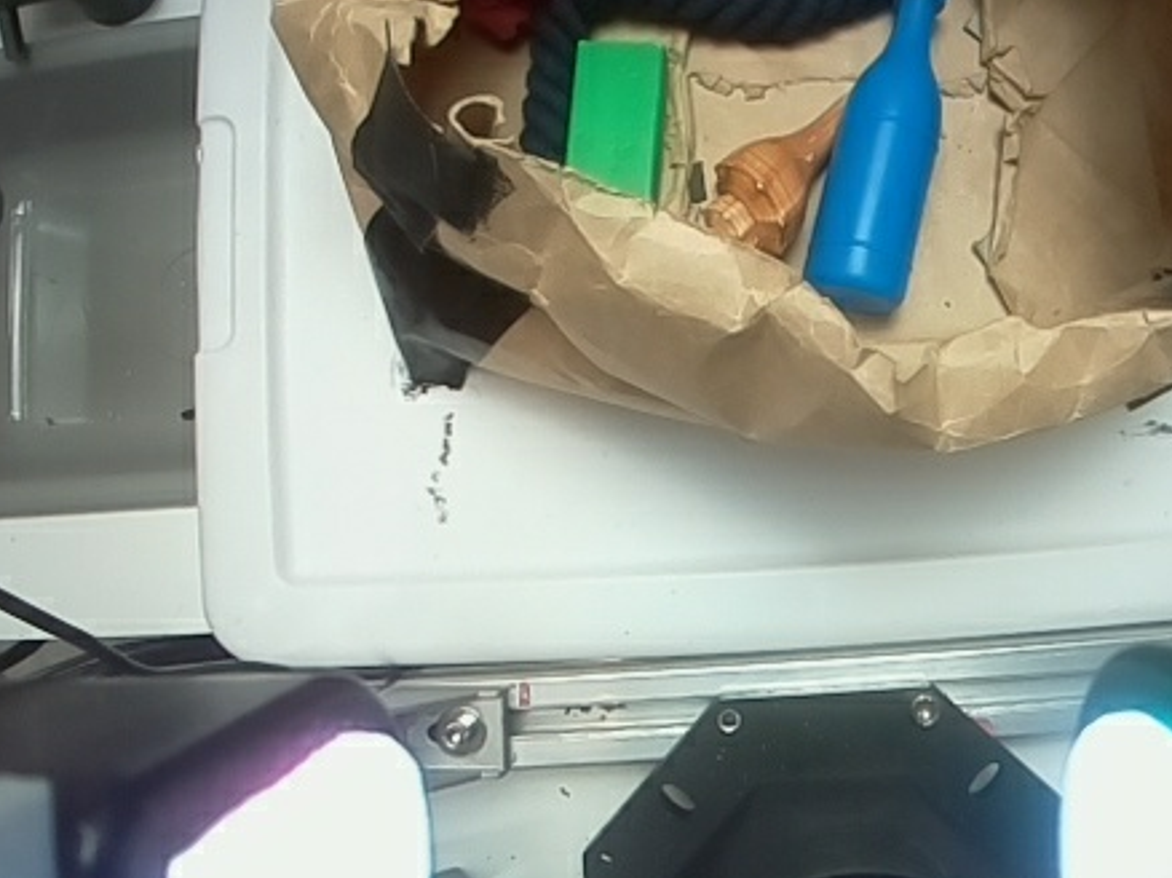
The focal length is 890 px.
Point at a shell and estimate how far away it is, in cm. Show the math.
Position in the image: (777, 186)
Endpoints: (738, 147), (820, 181)
Size in the image = sqrt((820 - 738)**2 + (181 - 147)**2) = 89 px
Real size ~ 2.8 cm
Distance = focal length * real size / size in the image = 890 * 2.8 / 89 = 28.0 cm
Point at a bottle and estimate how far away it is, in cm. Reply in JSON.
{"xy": [879, 161], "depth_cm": 27.1}
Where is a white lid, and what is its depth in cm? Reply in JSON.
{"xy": [788, 509], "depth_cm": 29.4}
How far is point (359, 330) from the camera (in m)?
0.300
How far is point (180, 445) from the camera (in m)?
0.302
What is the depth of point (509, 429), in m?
0.297
